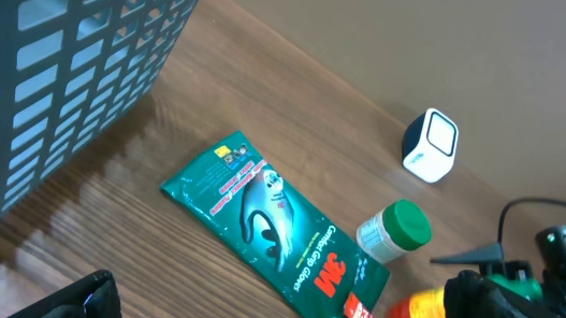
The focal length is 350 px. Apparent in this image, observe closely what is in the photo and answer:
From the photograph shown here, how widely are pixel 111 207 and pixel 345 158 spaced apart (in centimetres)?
38.0

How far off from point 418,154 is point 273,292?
419 mm

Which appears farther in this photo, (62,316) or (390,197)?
(390,197)

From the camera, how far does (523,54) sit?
2.103 ft

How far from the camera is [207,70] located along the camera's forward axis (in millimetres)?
549

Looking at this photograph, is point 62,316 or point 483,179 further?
point 483,179

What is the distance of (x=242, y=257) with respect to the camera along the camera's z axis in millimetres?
382

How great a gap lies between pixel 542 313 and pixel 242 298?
33.1 centimetres

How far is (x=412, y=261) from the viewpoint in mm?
538

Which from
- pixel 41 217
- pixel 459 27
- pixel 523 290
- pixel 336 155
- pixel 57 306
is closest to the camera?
pixel 57 306

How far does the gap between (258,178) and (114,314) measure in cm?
34.9

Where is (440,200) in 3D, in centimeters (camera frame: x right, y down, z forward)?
(31.4, 8.2, 68.6)

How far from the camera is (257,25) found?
70.7 centimetres

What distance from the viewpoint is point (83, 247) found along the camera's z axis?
1.035 feet

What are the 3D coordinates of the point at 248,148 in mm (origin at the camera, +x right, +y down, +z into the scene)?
(-45, -13, 466)

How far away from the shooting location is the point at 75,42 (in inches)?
8.06

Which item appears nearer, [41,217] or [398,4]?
[41,217]

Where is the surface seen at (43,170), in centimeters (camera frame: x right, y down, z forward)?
(-21.0, 1.0, 30.6)

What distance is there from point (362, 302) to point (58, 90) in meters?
0.386

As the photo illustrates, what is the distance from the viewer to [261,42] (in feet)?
2.227

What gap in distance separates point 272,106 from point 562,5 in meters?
0.518

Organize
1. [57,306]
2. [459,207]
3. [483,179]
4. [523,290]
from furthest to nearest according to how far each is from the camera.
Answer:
[483,179] → [459,207] → [523,290] → [57,306]

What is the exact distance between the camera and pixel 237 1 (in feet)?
2.357
